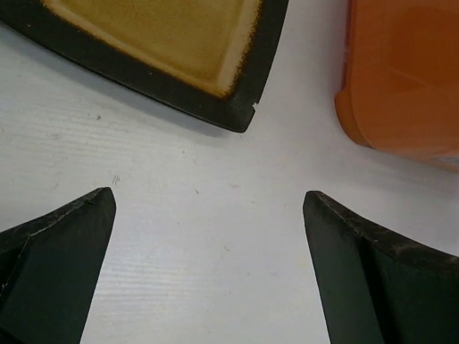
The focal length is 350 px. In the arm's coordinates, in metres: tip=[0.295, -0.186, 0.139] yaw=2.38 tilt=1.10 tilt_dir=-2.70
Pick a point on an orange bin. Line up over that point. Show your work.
Orange bin: pixel (426, 94)
Spot straight below the gripper: (115, 195)
Offset right in the picture ≈ 0.215 m
Offset up in the picture ≈ 0.082 m
Picture right, in the arm's axes = (cos(yaw), sin(yaw)) = (cos(2.38), sin(2.38)) = (-0.724, 0.690)
Picture up, in the arm's axes = (-sin(yaw), cos(yaw)) = (-0.690, -0.724)
Move = offset right × picture right + offset up × picture up = 0.215 × (-0.724, 0.690) + 0.082 × (-0.690, -0.724) = (-0.212, 0.089) m
New position = tip + move = (0.295, -0.186) + (-0.212, 0.089) = (0.083, -0.097) m
Distance to move = √((-0.212)² + 0.089²) = 0.230 m
Already lined up (within 0.02 m)? 0.230 ≥ 0.02, so no
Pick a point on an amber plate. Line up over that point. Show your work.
Amber plate: pixel (178, 21)
Spot straight below the gripper: (115, 195)
Offset right in the picture ≈ 0.039 m
Offset up in the picture ≈ 0.134 m
Picture right, in the arm's axes = (cos(yaw), sin(yaw)) = (cos(2.38), sin(2.38)) = (-0.724, 0.690)
Picture up, in the arm's axes = (-sin(yaw), cos(yaw)) = (-0.690, -0.724)
Move = offset right × picture right + offset up × picture up = 0.039 × (-0.724, 0.690) + 0.134 × (-0.690, -0.724) = (-0.121, -0.070) m
New position = tip + move = (0.295, -0.186) + (-0.121, -0.070) = (0.174, -0.256) m
Distance to move = √((-0.121)² + (-0.070)²) = 0.140 m
Already lined up (within 0.02 m)? 0.140 ≥ 0.02, so no
